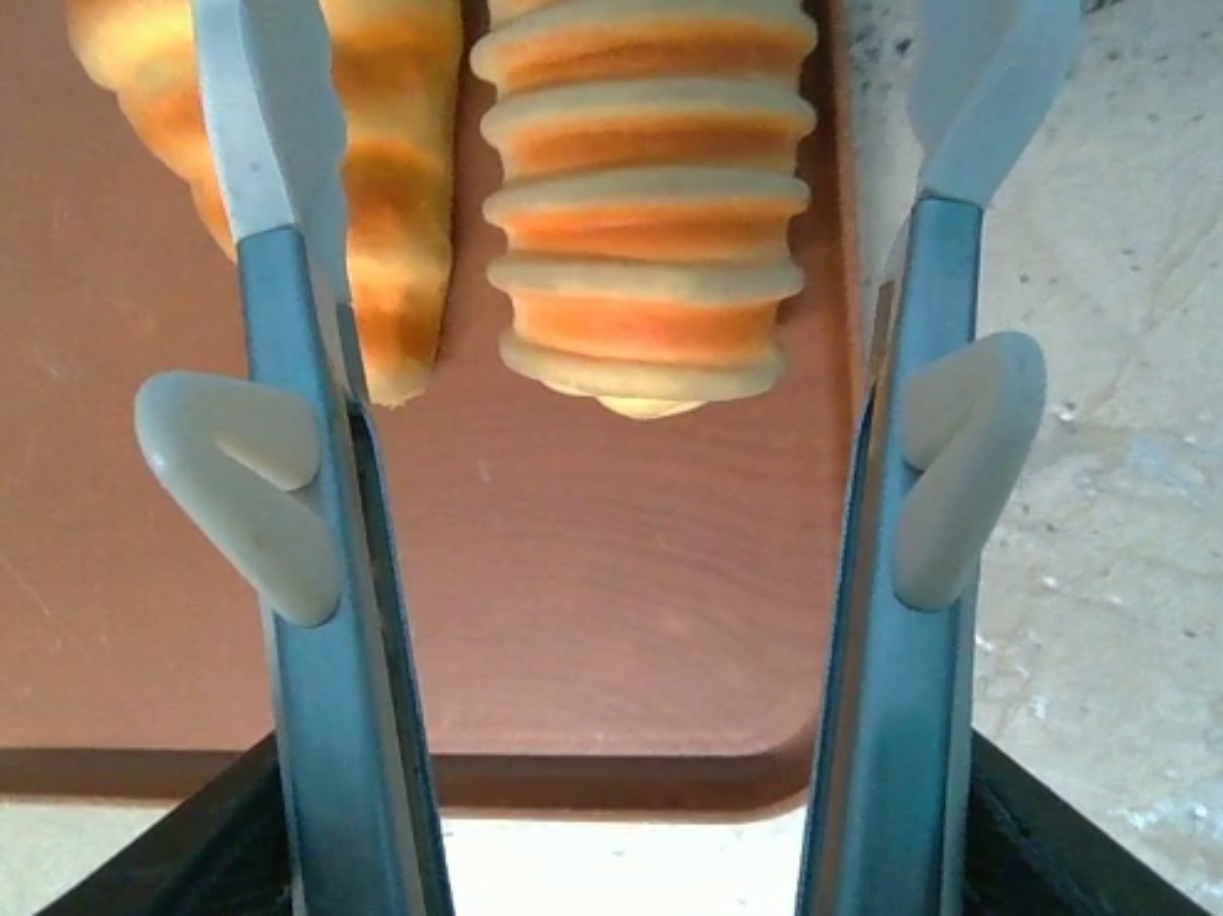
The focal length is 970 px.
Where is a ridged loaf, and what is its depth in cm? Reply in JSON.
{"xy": [639, 139], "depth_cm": 17.3}
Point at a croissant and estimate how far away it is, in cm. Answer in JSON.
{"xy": [394, 65], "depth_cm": 19.2}
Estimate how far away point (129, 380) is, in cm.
24.5
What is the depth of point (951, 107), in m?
0.096
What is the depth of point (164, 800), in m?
0.244
